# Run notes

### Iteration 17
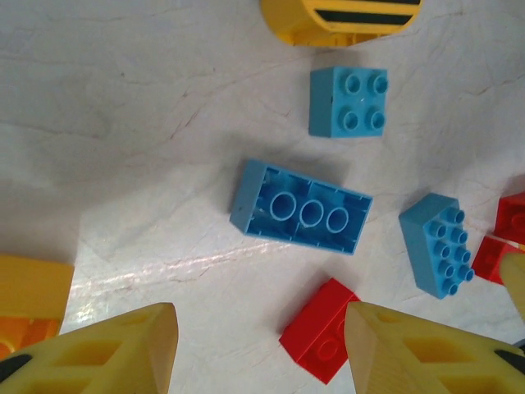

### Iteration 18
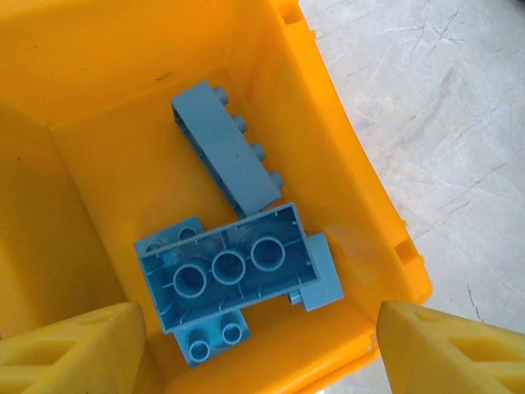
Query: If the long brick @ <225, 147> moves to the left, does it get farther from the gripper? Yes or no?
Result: yes
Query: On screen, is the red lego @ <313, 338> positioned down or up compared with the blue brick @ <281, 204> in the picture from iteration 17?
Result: down
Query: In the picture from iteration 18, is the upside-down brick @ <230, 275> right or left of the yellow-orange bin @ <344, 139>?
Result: left
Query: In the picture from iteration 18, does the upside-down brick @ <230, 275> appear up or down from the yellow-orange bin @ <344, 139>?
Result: down
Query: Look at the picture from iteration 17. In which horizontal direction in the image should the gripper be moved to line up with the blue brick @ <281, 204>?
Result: right
